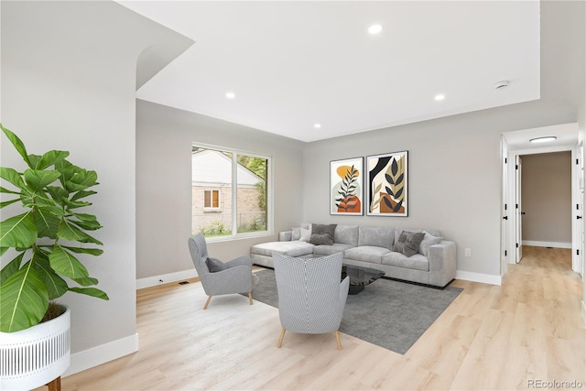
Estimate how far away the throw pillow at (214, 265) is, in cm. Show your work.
Edge pixels: (206, 265), (226, 265)
True size ≈ 26.4 cm
Size in the image = 226 − 206 = 20 px
Focal length ≈ 280 px
Distance from the camera = focal length × true size ÷ size in the image = 280 × 26.4 ÷ 20 = 369.6 cm
